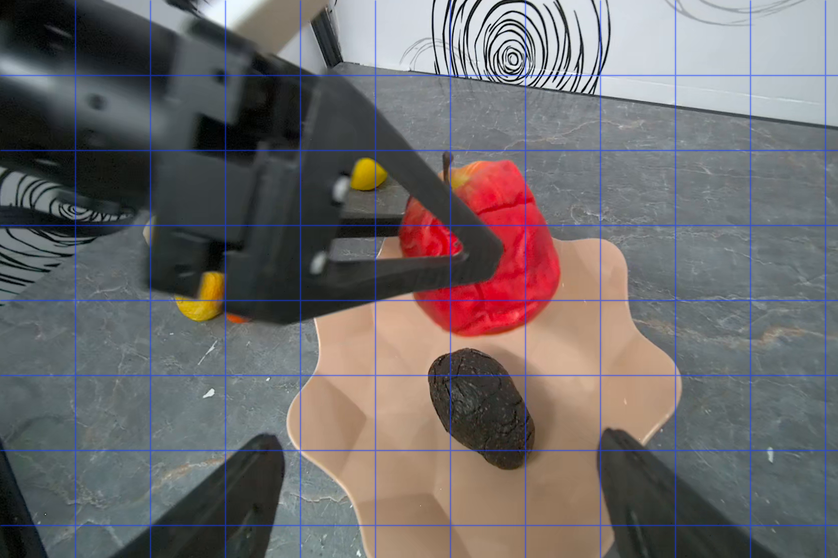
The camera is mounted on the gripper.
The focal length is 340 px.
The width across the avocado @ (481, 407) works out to 0.053 metres.
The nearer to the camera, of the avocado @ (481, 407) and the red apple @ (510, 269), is the red apple.
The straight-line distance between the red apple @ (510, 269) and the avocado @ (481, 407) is 0.112 metres.
